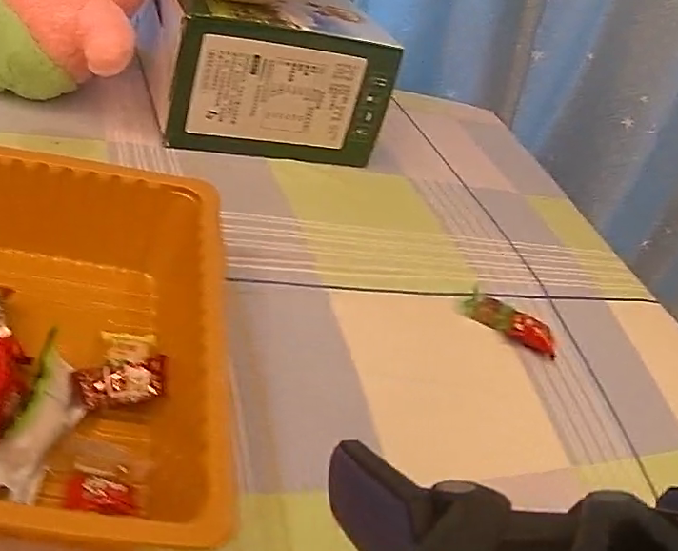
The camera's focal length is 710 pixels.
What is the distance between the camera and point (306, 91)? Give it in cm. ~63.1 cm.
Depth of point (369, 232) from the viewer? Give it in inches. ~24.2 in.
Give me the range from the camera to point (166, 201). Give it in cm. ~46.1 cm.
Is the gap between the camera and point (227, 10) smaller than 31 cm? Nope.
